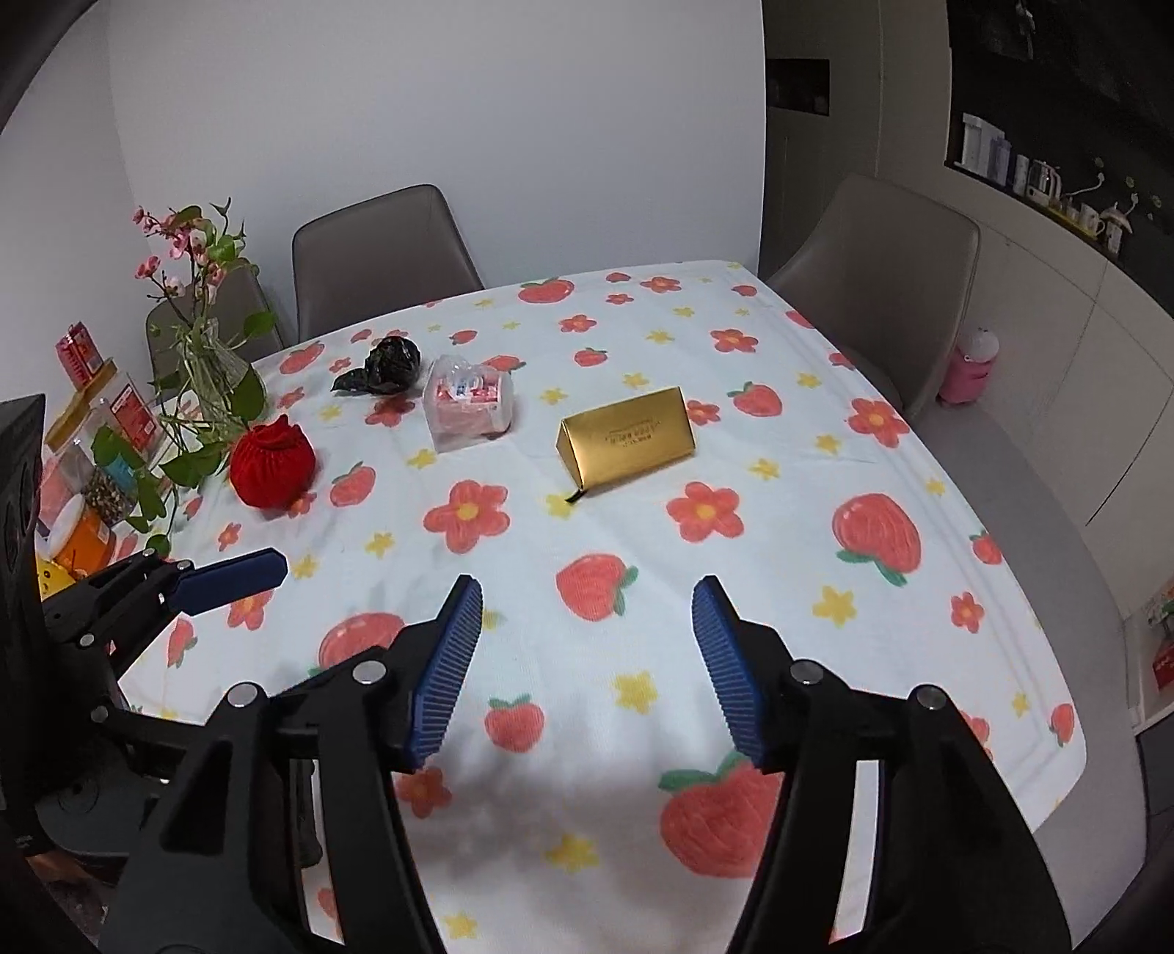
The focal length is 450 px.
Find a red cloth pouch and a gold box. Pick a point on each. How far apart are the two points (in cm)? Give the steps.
Red cloth pouch: at (274, 463), depth ≈ 32.6 cm
Gold box: at (628, 437), depth ≈ 32.6 cm
Offset in the image plane ≈ 30.3 cm
Depth offset = 32.6 - 32.6 = 0.0 cm
Distance = sqrt(offset in the image plane^2 + depth offset^2) = sqrt(30.3^2 + 0.0^2) = 30.3 cm
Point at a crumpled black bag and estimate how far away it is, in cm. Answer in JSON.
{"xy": [386, 368], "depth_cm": 42.3}
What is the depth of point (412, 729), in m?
0.064
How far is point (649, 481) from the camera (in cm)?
34.0
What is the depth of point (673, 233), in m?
1.082
